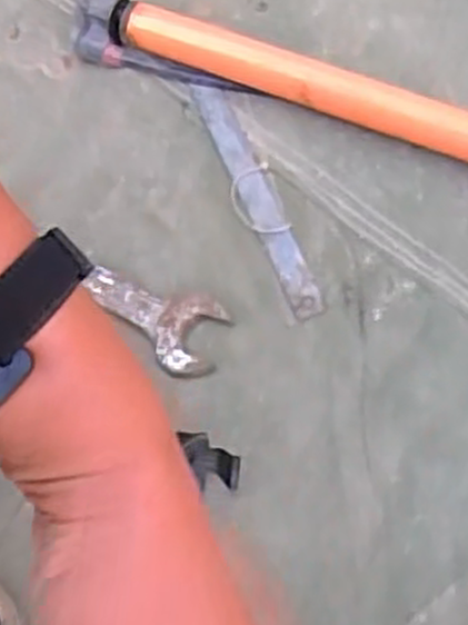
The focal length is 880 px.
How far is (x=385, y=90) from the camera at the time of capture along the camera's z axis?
61.7cm

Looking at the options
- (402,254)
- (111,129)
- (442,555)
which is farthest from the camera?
(111,129)

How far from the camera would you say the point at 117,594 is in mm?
280

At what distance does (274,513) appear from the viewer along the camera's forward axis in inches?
22.19

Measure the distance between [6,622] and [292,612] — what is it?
0.17m

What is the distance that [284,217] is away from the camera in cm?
64.2

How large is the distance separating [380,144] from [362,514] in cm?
26.3

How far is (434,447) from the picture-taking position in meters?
0.56

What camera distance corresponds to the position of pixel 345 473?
0.57 metres

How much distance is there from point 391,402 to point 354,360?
0.04m

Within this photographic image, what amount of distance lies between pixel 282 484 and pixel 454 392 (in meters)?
0.12

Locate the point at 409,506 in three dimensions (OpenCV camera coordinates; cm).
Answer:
(10.9, 12.0, 55.2)

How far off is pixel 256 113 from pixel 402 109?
0.12 m

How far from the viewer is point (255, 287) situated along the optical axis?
0.62 m

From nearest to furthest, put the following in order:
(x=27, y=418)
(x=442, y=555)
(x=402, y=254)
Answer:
(x=27, y=418) → (x=442, y=555) → (x=402, y=254)

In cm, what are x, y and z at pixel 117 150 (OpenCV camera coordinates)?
(-9.1, -12.7, 69.2)

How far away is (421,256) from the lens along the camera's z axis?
612 millimetres

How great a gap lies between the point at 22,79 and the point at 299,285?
303 millimetres

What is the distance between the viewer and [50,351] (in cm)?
29.1

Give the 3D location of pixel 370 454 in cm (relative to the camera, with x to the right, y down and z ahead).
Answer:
(8.8, 9.0, 56.9)

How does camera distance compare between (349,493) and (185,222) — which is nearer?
(349,493)

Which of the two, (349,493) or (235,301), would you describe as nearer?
(349,493)
